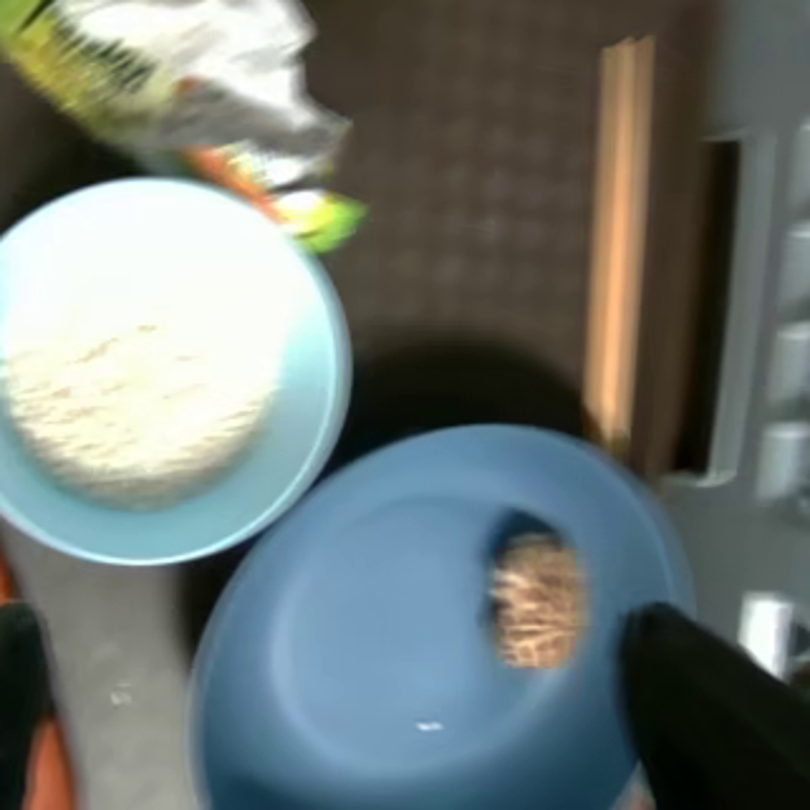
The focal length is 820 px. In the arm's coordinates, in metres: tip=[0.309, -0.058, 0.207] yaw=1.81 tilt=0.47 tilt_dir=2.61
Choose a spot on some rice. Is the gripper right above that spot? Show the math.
Rice: pixel (140, 359)
Going straight down, the gripper lands at: (139, 385)
Offset right in the image ≈ 0.000 m
Offset up in the image ≈ 0.009 m
Image right, in the arm's axes = (cos(yaw), sin(yaw)) = (cos(1.81), sin(1.81)) = (-0.237, 0.972)
Image up, in the arm's axes = (-sin(yaw), cos(yaw)) = (-0.972, -0.237)
Move = offset right × image right + offset up × image up = 0.000 × (-0.237, 0.972) + 0.009 × (-0.972, -0.237) = (-0.009, -0.002) m
New position = tip + move = (0.309, -0.058) + (-0.009, -0.002) = (0.300, -0.060) m
Distance to move = √((-0.009)² + (-0.002)²) = 0.009 m
Lined up (within 0.02 m)? 0.009 < 0.02, so yes
